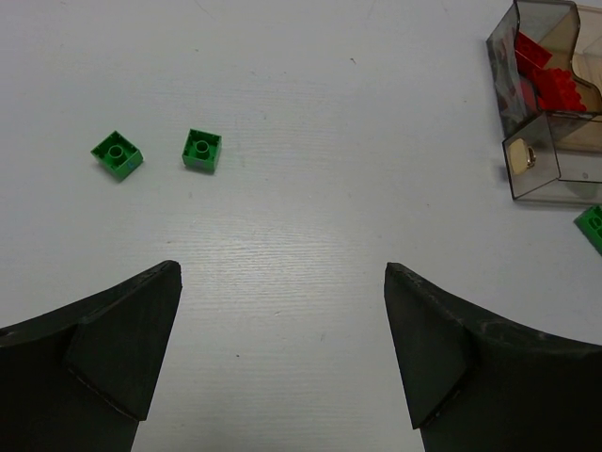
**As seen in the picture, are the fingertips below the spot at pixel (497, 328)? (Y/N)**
N

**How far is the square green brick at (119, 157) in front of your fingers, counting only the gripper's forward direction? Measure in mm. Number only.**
191

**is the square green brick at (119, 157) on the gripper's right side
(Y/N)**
N

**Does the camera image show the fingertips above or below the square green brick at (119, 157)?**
below

